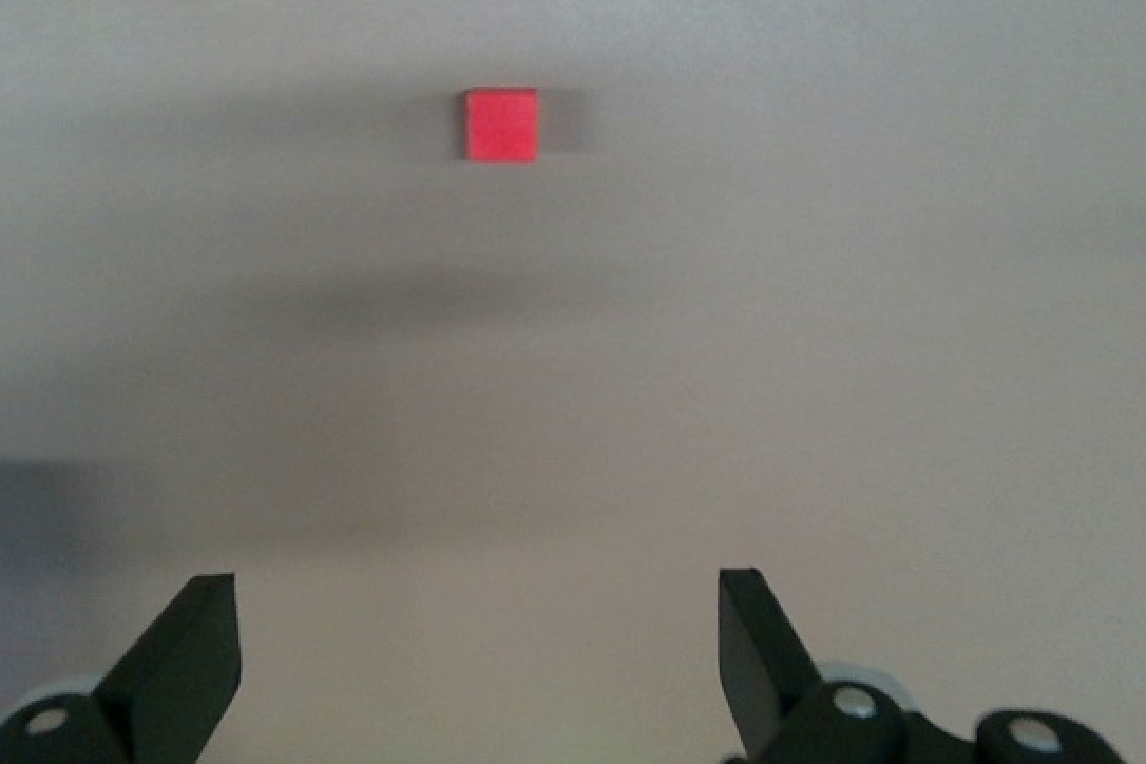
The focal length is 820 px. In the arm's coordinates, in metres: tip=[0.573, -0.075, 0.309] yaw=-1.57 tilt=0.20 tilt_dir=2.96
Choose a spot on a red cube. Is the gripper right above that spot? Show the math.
Red cube: pixel (501, 115)
Going straight down, the gripper lands at: (528, 224)
Offset right in the picture ≈ -0.013 m
Offset up in the picture ≈ 0.064 m
Picture right, in the arm's axes = (cos(yaw), sin(yaw)) = (cos(-1.57), sin(-1.57)) = (0.001, -1.000)
Picture up, in the arm's axes = (-sin(yaw), cos(yaw)) = (1.000, 0.001)
Move = offset right * picture right + offset up * picture up = -0.013 * (0.001, -1.000) + 0.064 * (1.000, 0.001) = (0.064, 0.013) m
Goal = tip + move = (0.573, -0.075) + (0.064, 0.013) = (0.637, -0.062) m
Distance to move = sqrt(0.064^2 + 0.013^2) = 0.065 m
Lined up (within 0.02 m)? 0.065 >= 0.02, so no
